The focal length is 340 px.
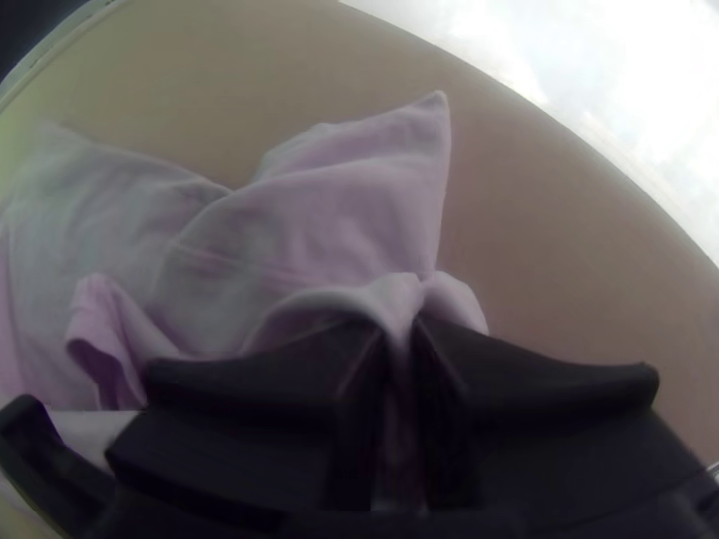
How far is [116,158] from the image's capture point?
21.2 centimetres

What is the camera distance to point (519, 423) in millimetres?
40

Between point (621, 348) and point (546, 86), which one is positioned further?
point (546, 86)

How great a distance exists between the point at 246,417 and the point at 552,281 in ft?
0.543

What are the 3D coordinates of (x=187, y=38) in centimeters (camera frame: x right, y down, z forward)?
(-19.7, -23.6, 27.2)

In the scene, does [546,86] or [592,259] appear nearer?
[592,259]

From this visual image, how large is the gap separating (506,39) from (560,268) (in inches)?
10.76

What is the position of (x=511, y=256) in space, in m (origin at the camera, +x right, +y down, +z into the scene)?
(0.079, -0.006, 0.167)

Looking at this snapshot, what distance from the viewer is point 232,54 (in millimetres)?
248

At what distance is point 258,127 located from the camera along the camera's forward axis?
20.9 cm

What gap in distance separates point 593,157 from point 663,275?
0.097 metres

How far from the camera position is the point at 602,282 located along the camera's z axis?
15.7 centimetres

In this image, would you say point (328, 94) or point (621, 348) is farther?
point (328, 94)

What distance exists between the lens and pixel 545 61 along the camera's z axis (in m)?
0.265

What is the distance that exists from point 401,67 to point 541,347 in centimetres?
21.6

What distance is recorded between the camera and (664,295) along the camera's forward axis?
5.88 inches

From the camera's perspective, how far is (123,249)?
6.42 inches

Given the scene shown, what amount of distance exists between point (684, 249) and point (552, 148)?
0.125 metres

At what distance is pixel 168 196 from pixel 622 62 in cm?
43.8

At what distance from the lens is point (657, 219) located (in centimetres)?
16.8

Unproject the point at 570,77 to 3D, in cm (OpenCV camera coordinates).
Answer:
(21.1, -19.2, 25.8)
